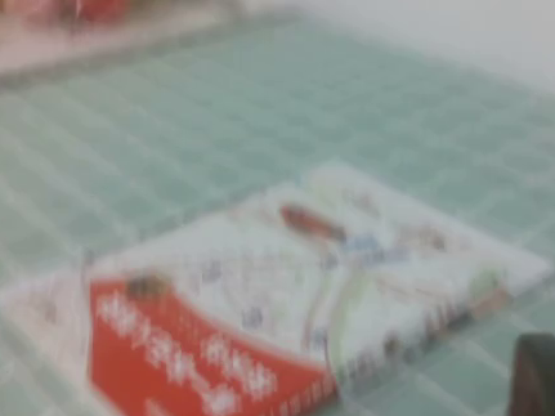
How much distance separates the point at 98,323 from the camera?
43.5cm

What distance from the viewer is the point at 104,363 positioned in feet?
1.326

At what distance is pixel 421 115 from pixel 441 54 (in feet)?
0.496

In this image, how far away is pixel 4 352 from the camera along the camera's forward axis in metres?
0.425

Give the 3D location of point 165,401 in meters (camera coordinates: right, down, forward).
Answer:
(-0.055, 0.095, 0.378)

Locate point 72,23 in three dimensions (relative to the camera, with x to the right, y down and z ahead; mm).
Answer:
(-245, -220, 950)

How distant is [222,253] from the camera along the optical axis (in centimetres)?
49.7

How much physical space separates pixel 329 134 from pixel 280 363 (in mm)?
312

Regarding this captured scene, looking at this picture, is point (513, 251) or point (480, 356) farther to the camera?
point (513, 251)

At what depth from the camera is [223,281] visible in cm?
46.9

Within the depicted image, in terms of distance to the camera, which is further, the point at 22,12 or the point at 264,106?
the point at 22,12

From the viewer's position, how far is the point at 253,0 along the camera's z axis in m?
1.023

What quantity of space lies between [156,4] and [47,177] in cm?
48.7

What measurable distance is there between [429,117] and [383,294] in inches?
11.35

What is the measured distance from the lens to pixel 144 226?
542mm

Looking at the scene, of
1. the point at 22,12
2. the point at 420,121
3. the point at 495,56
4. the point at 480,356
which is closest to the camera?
the point at 480,356

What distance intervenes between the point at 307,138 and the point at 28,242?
0.835 ft

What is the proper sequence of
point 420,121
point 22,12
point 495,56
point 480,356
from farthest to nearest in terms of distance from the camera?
point 22,12
point 495,56
point 420,121
point 480,356

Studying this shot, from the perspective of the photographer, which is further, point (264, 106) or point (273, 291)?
point (264, 106)

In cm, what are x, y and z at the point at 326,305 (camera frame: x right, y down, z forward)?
(2.8, 5.7, 44.7)

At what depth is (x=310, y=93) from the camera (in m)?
0.759

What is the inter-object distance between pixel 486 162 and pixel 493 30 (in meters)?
0.208

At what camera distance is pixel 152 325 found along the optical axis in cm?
43.2
